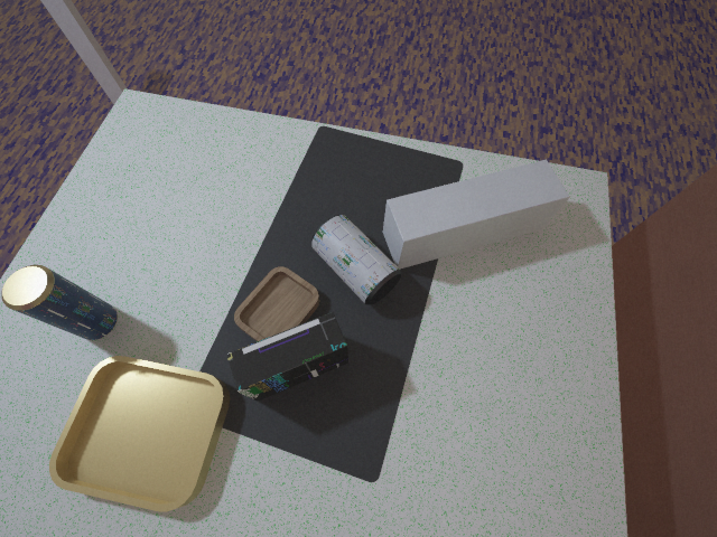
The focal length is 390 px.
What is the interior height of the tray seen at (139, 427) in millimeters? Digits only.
22
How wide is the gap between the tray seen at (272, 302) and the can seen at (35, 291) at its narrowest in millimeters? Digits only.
164
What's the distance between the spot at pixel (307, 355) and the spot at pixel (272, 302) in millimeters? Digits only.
143
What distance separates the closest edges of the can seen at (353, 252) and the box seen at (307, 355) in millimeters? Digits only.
51
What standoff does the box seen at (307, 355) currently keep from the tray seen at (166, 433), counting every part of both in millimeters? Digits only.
30
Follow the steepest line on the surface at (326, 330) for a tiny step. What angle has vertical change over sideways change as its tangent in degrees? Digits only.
0
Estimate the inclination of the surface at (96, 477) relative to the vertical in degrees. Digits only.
89
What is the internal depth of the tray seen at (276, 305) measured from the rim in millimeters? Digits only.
12
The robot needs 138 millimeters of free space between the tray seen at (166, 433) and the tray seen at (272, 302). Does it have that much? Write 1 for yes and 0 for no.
0
